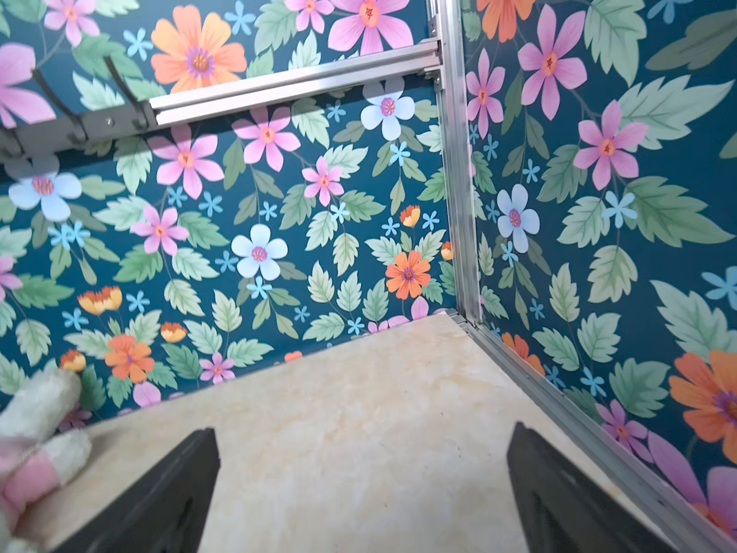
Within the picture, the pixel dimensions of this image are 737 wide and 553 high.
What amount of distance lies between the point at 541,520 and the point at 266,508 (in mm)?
317

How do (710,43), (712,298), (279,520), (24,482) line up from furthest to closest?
(24,482), (279,520), (712,298), (710,43)

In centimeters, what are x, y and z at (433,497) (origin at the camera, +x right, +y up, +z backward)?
(6.0, -19.2, -29.8)

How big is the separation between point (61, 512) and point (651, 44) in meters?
0.726

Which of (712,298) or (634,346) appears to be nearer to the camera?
(712,298)

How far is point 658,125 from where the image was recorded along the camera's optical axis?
0.255m

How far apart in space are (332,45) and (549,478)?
508mm

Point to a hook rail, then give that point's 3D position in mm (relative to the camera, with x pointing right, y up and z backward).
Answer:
(18, 138), at (-445, 163, -365)

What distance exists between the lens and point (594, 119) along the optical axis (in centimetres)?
30.3

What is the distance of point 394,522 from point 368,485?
0.138 ft

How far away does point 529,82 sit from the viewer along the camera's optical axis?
0.365 m

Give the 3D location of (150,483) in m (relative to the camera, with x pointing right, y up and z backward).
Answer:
(-0.051, -0.045, -0.070)

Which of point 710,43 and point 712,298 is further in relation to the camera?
point 712,298

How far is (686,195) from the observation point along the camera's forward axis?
0.250 metres

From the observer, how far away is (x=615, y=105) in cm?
28.2

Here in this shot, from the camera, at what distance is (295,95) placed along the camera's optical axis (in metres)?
0.422

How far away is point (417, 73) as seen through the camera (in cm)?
47.1

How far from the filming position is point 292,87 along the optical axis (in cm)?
41.9
